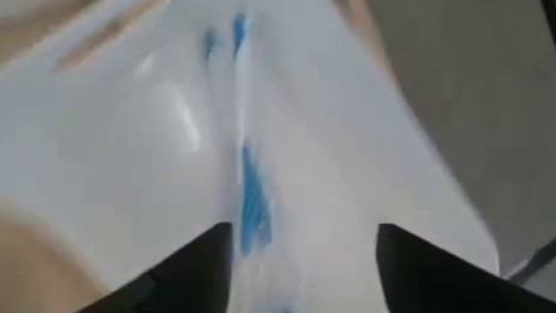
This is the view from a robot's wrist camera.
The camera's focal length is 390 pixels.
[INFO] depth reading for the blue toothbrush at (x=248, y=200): 21 centimeters.
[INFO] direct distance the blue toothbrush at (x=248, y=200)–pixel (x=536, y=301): 16 centimeters.
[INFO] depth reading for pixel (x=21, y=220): 19 centimeters.
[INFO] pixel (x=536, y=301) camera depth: 6 centimeters.
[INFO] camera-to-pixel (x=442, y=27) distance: 132 centimeters.
